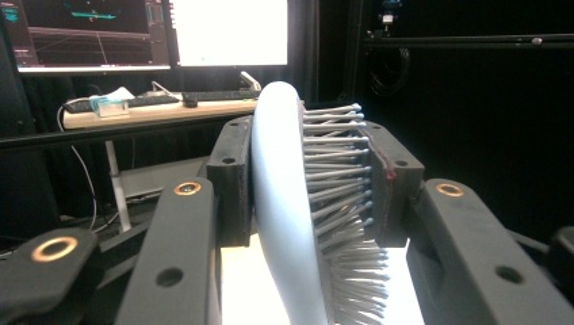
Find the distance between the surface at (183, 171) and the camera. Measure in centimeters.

169.8

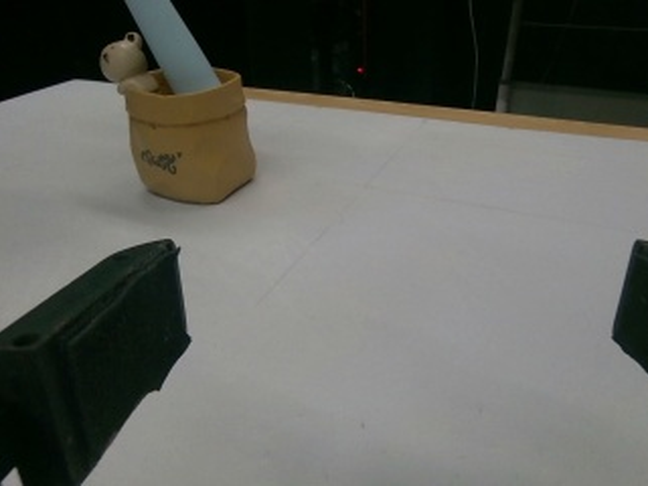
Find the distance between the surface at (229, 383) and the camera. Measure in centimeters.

18.5

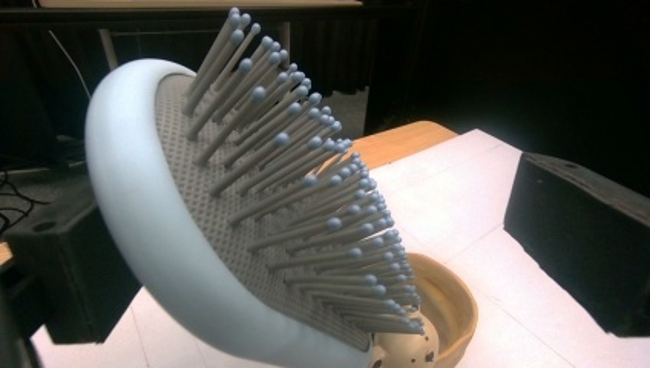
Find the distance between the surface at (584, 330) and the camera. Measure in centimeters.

26.1

